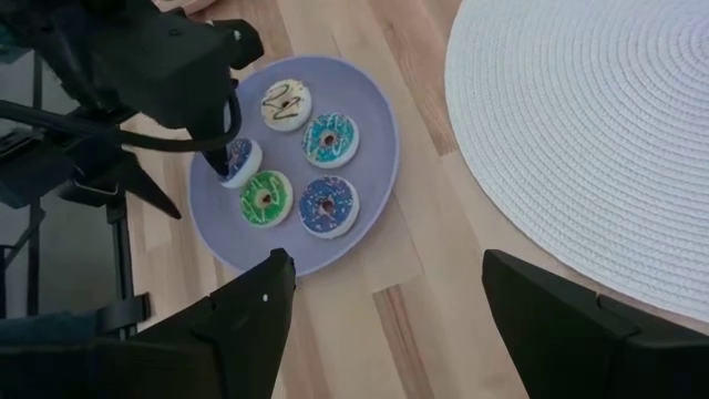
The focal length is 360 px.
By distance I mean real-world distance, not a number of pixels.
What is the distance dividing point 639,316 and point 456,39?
0.285m

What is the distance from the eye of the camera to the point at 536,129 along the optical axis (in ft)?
0.859

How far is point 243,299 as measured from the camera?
0.241 feet

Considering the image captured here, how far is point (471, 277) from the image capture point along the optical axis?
25.0cm

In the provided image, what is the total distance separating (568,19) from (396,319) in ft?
0.861

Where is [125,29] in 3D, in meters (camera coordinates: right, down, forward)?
(-0.116, -0.086, 0.180)

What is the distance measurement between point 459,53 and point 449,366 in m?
0.240

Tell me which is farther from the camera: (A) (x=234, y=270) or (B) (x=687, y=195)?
(A) (x=234, y=270)

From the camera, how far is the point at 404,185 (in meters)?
0.284

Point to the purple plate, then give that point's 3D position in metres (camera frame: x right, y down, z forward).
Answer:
[371, 155], at (0.012, -0.036, 0.293)

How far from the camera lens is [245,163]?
0.999 ft

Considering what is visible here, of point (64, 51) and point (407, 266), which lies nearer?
point (64, 51)

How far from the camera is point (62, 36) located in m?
0.175

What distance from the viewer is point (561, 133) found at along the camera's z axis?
0.255 metres

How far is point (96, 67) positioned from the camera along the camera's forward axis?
184 millimetres

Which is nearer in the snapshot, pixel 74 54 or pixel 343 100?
pixel 74 54

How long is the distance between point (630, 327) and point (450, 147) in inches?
9.02

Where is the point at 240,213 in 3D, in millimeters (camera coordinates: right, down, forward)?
(-101, 12, 316)
